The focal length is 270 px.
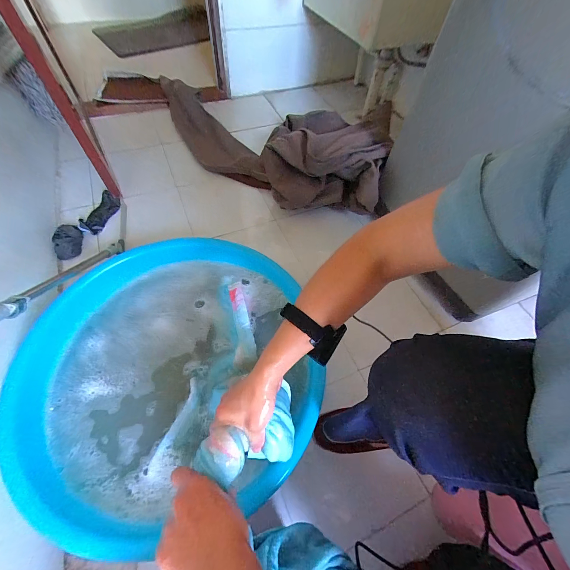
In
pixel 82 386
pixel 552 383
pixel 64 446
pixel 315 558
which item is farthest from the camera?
pixel 82 386

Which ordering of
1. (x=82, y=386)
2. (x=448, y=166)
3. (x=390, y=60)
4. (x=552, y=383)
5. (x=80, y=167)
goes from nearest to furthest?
(x=552, y=383), (x=82, y=386), (x=448, y=166), (x=80, y=167), (x=390, y=60)

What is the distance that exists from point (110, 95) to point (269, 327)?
1.492 m

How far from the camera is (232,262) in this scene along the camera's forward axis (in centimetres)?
71.5

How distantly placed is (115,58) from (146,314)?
72.19 inches

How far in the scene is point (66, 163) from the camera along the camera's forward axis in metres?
1.011

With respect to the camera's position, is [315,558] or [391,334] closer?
[315,558]

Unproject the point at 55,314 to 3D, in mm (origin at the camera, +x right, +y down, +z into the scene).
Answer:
(-515, 66, 598)

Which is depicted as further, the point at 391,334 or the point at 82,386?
the point at 391,334

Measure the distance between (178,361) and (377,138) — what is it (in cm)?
108.1

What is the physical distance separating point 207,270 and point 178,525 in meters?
0.536

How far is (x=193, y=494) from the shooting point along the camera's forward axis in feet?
0.948

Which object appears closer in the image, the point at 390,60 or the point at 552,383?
the point at 552,383

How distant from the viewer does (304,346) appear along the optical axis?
355 millimetres

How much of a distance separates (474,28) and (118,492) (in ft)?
3.806

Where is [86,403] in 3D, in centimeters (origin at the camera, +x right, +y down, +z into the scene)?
(-40.9, 24.3, 54.9)

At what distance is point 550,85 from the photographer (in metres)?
0.662

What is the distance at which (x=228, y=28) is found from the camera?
115.5 cm

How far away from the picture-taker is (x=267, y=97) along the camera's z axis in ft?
4.582

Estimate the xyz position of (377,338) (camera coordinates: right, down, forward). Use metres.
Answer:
(0.255, 0.148, 0.738)

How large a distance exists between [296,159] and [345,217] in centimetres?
25.5

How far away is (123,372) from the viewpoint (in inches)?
22.95

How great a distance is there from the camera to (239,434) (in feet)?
1.149
